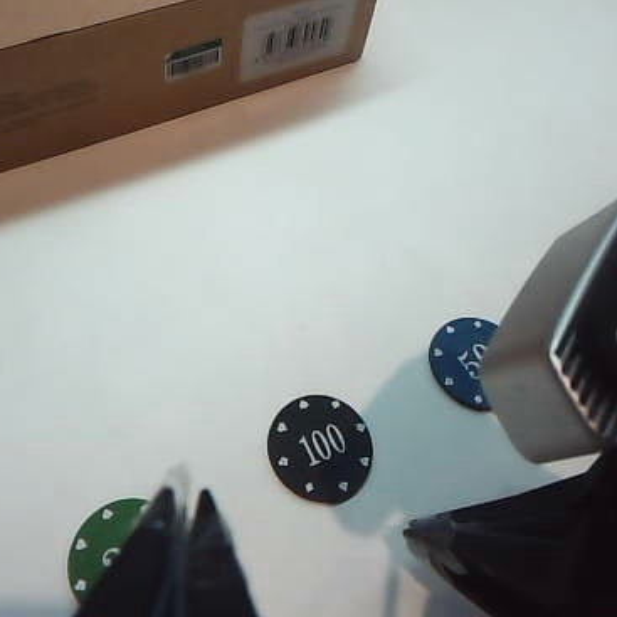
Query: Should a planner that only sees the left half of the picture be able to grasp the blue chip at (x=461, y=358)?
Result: No.
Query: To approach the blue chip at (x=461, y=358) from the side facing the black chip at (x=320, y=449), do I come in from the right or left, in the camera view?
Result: Left.
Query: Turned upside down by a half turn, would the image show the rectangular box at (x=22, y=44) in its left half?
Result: No.
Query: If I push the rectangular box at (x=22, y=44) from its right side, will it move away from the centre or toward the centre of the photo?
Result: Away from the centre.
